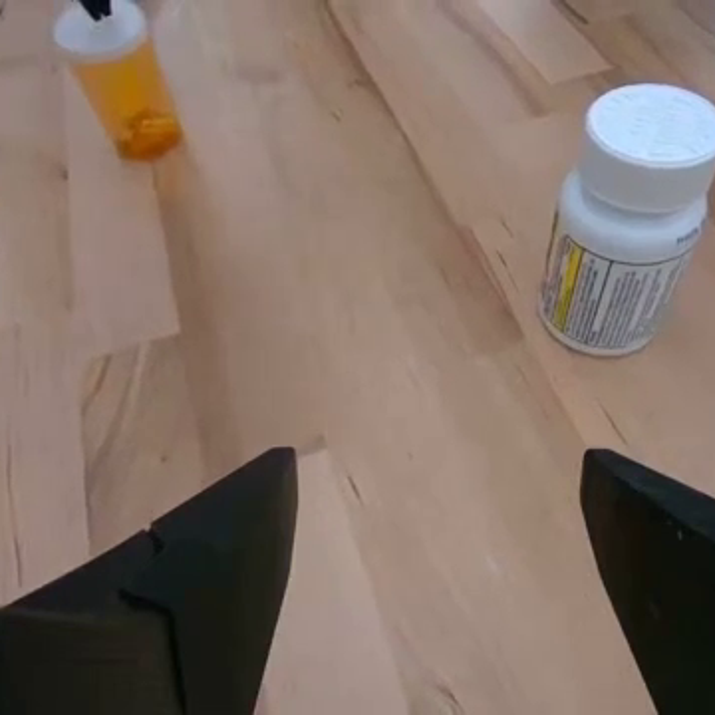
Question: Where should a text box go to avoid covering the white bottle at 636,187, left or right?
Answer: left

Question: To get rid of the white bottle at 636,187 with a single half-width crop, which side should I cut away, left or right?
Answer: right

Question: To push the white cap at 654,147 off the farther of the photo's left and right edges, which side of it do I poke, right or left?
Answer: right

